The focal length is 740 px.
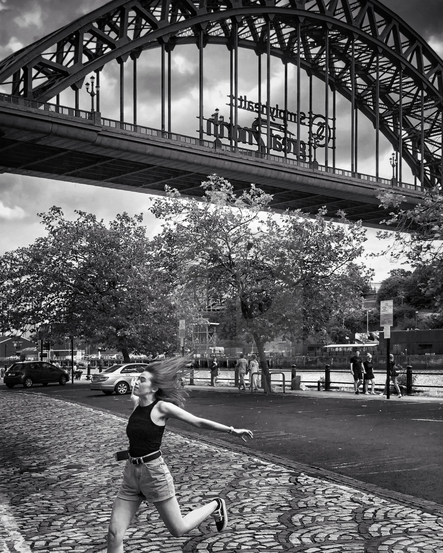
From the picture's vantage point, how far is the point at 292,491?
852cm

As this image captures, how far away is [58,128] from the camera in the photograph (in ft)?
156

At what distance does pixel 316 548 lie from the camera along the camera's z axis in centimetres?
607

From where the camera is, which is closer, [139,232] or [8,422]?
[8,422]

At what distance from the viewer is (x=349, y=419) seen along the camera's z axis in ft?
58.0

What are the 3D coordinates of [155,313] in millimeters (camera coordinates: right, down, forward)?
(-3829, 2178, 43521)

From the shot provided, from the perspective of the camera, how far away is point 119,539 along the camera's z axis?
476 centimetres

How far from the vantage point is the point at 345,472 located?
32.6 ft

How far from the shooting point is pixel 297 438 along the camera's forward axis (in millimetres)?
13746

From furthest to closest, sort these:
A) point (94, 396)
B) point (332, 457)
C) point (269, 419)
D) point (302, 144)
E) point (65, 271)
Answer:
point (302, 144)
point (65, 271)
point (94, 396)
point (269, 419)
point (332, 457)

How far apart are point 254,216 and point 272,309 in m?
4.07

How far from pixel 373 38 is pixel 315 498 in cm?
6977

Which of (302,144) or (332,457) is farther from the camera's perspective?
(302,144)

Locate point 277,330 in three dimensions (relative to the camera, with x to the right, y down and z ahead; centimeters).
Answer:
(228, 221, 3042)

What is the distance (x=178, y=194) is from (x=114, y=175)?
99.1ft

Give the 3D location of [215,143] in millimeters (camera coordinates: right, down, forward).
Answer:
(-471, -10008, 56152)

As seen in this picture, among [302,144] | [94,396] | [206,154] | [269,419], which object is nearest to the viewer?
[269,419]

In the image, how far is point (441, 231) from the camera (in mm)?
14907

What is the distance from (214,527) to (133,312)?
3645 centimetres

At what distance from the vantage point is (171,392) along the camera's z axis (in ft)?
16.9

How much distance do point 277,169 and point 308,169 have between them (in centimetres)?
361

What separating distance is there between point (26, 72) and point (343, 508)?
44469 mm

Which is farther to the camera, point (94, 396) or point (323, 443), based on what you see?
point (94, 396)
